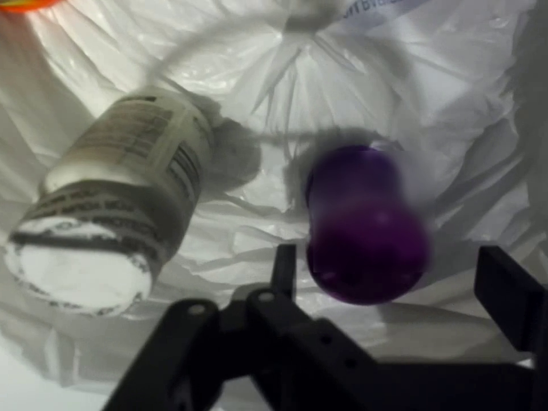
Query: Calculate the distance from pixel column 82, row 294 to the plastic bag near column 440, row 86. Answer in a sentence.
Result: The distance of pixel column 82, row 294 from the plastic bag near column 440, row 86 is about 14 centimeters.
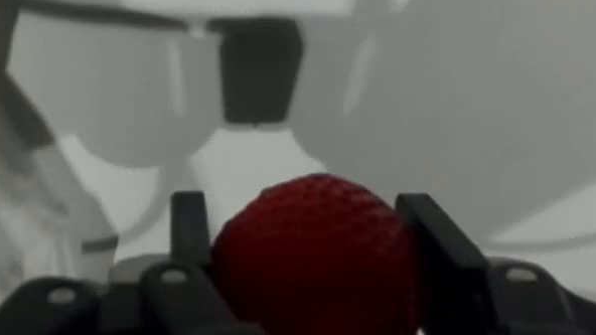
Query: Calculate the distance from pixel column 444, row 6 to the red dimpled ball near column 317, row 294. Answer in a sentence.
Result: The distance of pixel column 444, row 6 from the red dimpled ball near column 317, row 294 is about 12 centimeters.
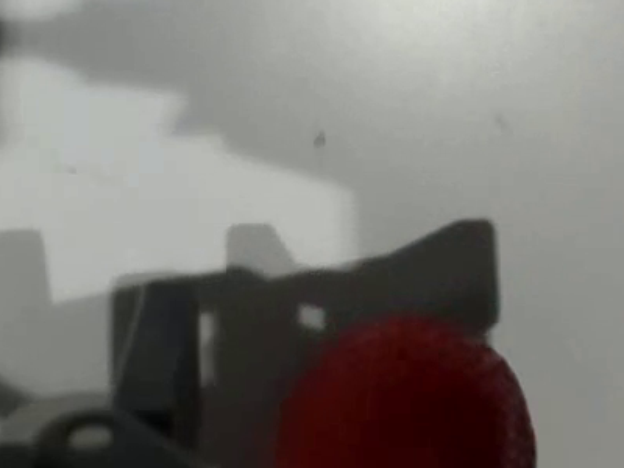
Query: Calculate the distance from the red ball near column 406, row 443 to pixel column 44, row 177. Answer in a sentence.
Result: The distance of the red ball near column 406, row 443 from pixel column 44, row 177 is about 8 centimeters.
